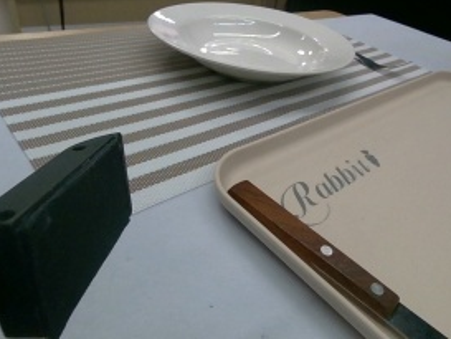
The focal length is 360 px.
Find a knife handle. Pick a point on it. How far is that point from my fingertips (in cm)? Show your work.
Where the fingertips would meet: at (299, 147), depth: about 11.2 cm
Knife handle: at (344, 273), depth: about 16.0 cm
Forward = object depth - fingertip depth = 16.0 - 11.2 = 4.8 cm
Right of the fingertips: about 2.5 cm
Down from the fingertips: about 5.7 cm
Total distance = sqrt(forward^2 + right^2 + down^2) = sqrt(4.8^2 + 2.5^2 + 5.7^2) = 7.9 cm
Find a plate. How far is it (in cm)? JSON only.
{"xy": [256, 43], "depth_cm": 42.8}
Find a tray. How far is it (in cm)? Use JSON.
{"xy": [410, 138], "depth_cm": 30.2}
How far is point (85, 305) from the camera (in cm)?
14.3
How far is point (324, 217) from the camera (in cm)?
20.6
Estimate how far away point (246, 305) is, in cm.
15.5
